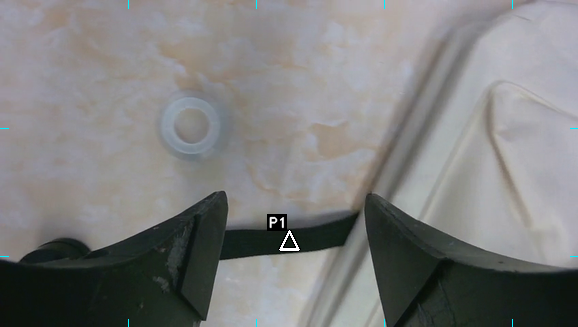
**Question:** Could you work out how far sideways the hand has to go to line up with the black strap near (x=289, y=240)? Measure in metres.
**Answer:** Left: 0.004 m

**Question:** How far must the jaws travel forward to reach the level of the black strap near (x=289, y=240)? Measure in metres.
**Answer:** 0.021 m

